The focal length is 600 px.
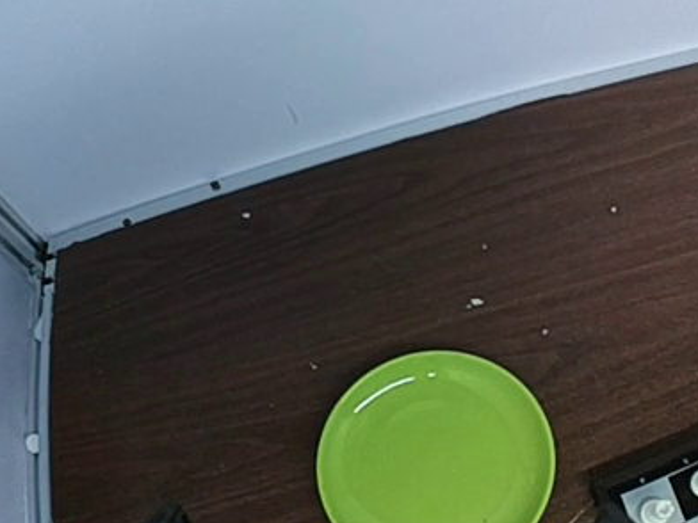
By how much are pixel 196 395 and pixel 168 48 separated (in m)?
0.272

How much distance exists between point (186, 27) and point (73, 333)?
0.281 meters

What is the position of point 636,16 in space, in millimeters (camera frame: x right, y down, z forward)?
(270, -230, 488)

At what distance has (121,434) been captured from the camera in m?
0.437

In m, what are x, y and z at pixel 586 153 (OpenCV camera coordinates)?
(0.204, -0.092, 0.482)

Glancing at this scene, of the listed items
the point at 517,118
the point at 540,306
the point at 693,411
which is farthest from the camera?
the point at 517,118

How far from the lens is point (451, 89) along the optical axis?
531mm

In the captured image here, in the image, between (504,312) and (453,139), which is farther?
(453,139)

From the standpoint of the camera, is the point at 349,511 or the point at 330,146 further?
the point at 330,146

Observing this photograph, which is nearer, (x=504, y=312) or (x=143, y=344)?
(x=504, y=312)

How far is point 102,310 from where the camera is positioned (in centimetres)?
50.5

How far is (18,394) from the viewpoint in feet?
1.677

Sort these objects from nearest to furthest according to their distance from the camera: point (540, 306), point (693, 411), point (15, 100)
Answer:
1. point (693, 411)
2. point (540, 306)
3. point (15, 100)

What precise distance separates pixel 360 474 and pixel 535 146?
0.310 meters

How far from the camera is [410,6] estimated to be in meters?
0.452

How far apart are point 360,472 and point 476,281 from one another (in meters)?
0.165

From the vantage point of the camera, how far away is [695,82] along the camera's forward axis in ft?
1.638

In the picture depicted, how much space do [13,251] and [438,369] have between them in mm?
448

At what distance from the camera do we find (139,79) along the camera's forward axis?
0.462 metres

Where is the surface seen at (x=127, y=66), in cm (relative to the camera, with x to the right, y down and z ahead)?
(-18.2, -15.6, 44.9)

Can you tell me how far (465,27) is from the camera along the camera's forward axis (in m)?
0.477

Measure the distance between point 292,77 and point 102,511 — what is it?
383 mm

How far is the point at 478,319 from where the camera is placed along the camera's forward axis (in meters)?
0.426
